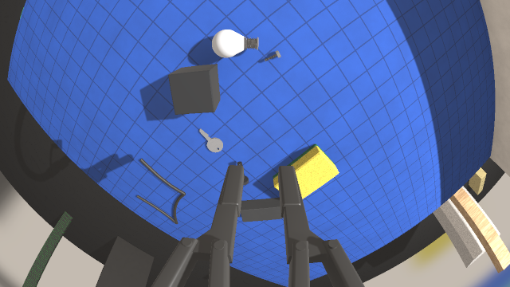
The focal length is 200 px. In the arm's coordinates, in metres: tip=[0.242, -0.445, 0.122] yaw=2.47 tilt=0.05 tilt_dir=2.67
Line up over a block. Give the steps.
Block: at (260, 210)
Going straight down, the gripper lands at: (256, 97)
Error right in the image ≈ 0.006 m
Error up in the image ≈ -0.200 m
Image right, in the arm's axes = (cos(yaw), sin(yaw)) = (cos(2.47), sin(2.47)) = (-0.783, 0.622)
Image up, in the arm's axes = (-sin(yaw), cos(yaw)) = (-0.622, -0.783)
Move = error right · image right + error up · image up = 0.006 · (-0.783, 0.622) + (-0.200) · (-0.622, -0.783) = (0.120, 0.160) m
New position = tip + move = (0.242, -0.445) + (0.120, 0.160) = (0.362, -0.285) m
Distance to move = √(0.120² + 0.160²) = 0.200 m
Lined up to begin with (within 0.02 m)? 0.200 ≥ 0.02, so no
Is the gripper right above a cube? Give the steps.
Cube: at (195, 89)
Going straight down, the gripper lands at: (256, 97)
Error right in the image ≈ -0.069 m
Error up in the image ≈ 0.029 m
Image right, in the arm's axes = (cos(yaw), sin(yaw)) = (cos(2.47), sin(2.47)) = (-0.783, 0.622)
Image up, in the arm's axes = (-sin(yaw), cos(yaw)) = (-0.622, -0.783)
Move = error right · image right + error up · image up = -0.069 · (-0.783, 0.622) + 0.029 · (-0.622, -0.783) = (0.036, -0.066) m
New position = tip + move = (0.242, -0.445) + (0.036, -0.066) = (0.278, -0.511) m
Distance to move = √(0.036² + (-0.066)²) = 0.075 m
Lined up (within 0.02 m)? 0.075 ≥ 0.02, so no
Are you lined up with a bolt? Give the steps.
Bolt: at (274, 56)
Going straight down, the gripper lands at: (256, 97)
Error right in the image ≈ 0.023 m
Error up in the image ≈ 0.059 m
Image right, in the arm's axes = (cos(yaw), sin(yaw)) = (cos(2.47), sin(2.47)) = (-0.783, 0.622)
Image up, in the arm's axes = (-sin(yaw), cos(yaw)) = (-0.622, -0.783)
Move = error right · image right + error up · image up = 0.023 · (-0.783, 0.622) + 0.059 · (-0.622, -0.783) = (-0.055, -0.032) m
New position = tip + move = (0.242, -0.445) + (-0.055, -0.032) = (0.187, -0.477) m
Distance to move = √((-0.055)² + (-0.032)²) = 0.064 m
Lined up (within 0.02 m)? 0.064 ≥ 0.02, so no
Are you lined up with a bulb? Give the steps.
Bulb: at (232, 43)
Going straight down, the gripper lands at: (256, 97)
Error right in the image ≈ -0.027 m
Error up in the image ≈ 0.077 m
Image right, in the arm's axes = (cos(yaw), sin(yaw)) = (cos(2.47), sin(2.47)) = (-0.783, 0.622)
Image up, in the arm's axes = (-sin(yaw), cos(yaw)) = (-0.622, -0.783)
Move = error right · image right + error up · image up = -0.027 · (-0.783, 0.622) + 0.077 · (-0.622, -0.783) = (-0.027, -0.077) m
New position = tip + move = (0.242, -0.445) + (-0.027, -0.077) = (0.215, -0.522) m
Distance to move = √((-0.027)² + (-0.077)²) = 0.082 m
Lined up (within 0.02 m)? 0.082 ≥ 0.02, so no
